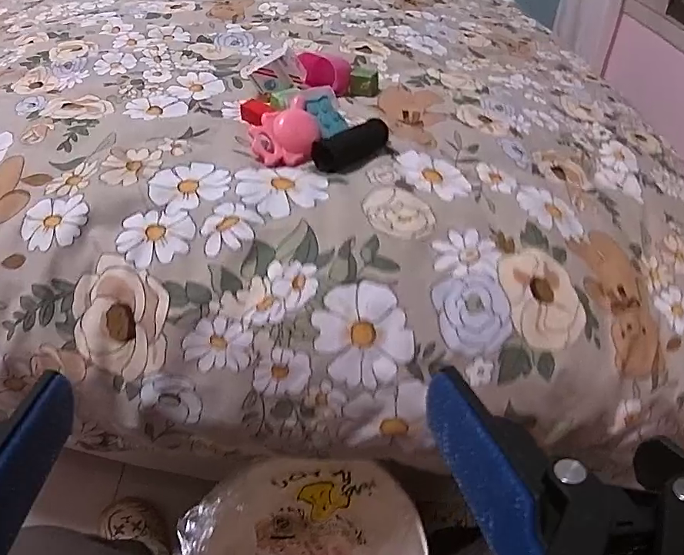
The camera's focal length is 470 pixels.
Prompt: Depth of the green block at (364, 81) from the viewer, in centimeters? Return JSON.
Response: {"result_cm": 57.7}

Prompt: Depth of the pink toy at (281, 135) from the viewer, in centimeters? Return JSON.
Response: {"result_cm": 43.6}

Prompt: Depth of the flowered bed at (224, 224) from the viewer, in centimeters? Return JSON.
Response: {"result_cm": 35.9}

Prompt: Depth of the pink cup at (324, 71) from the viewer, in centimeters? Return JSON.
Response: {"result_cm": 55.4}

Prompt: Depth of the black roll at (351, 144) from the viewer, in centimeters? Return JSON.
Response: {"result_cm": 43.4}

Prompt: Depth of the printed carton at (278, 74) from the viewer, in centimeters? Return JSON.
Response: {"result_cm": 51.6}

